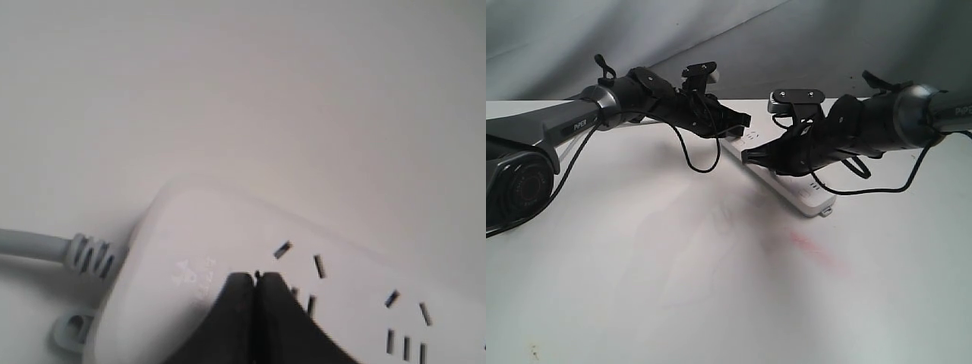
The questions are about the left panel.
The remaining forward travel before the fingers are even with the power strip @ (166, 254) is 18 millimeters.
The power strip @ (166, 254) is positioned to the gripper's left.
